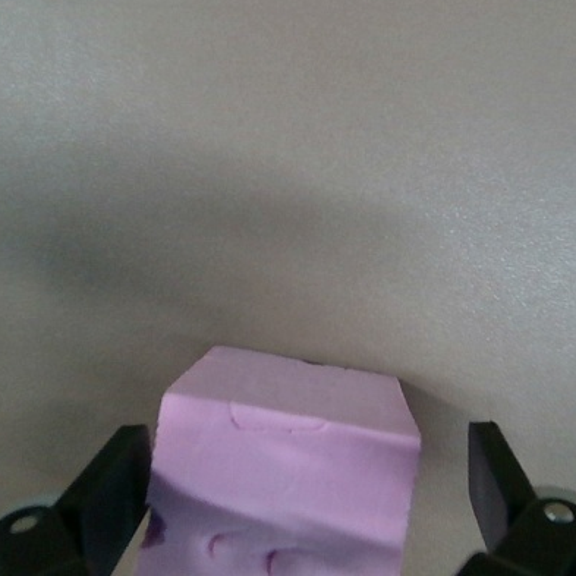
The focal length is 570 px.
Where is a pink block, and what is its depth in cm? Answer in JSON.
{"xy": [288, 458], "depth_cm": 13.0}
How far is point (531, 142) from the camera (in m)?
0.189
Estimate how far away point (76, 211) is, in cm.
18.8
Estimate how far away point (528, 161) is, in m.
0.189
